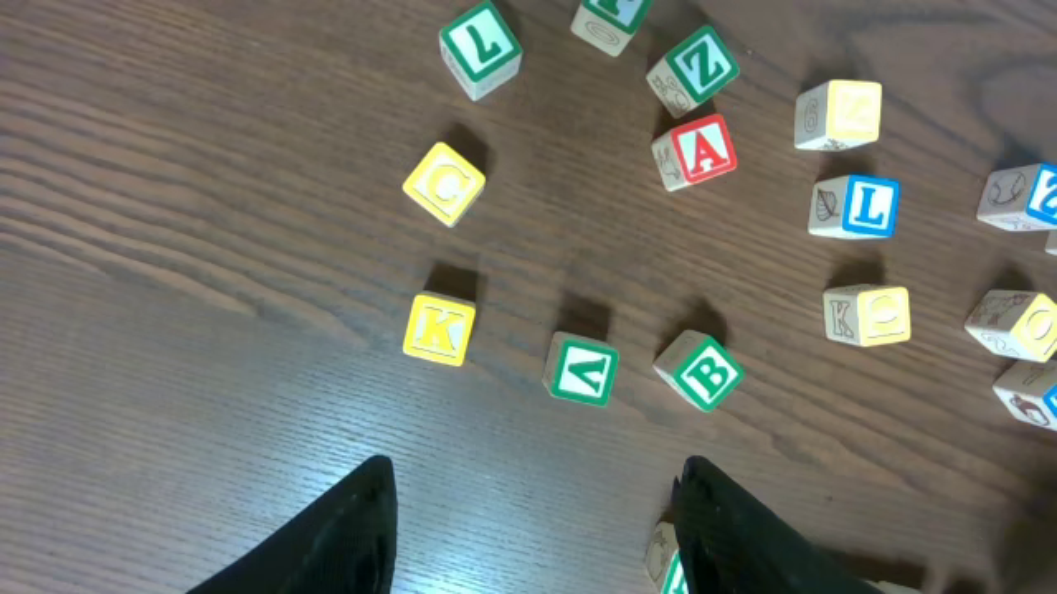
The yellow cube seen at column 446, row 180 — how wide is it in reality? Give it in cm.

3.0 cm

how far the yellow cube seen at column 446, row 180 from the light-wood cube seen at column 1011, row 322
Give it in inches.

12.7 in

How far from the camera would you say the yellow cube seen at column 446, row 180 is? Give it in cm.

25.8 cm

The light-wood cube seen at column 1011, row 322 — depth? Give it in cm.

30.1 cm

